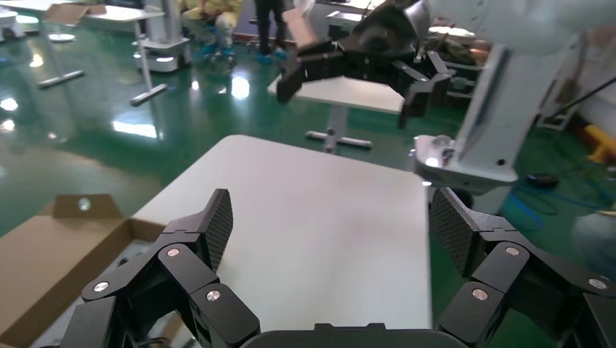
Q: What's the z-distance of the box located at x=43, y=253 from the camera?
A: 0.51 m
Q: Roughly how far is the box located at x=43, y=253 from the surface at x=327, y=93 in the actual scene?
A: 1.17 m
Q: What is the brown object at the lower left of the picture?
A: An open cardboard box.
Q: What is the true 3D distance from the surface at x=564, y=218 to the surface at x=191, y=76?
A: 4.00 m
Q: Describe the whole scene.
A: A robot's black gripper is held open in front of a white table in a large indoor room with a shiny green floor. Another gripper on a pale robot arm hangs above the table, and more white tables stand in the background. A few people can be partly seen at the top of the view.
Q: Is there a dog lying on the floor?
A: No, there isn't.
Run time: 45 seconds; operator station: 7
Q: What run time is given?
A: 45 seconds
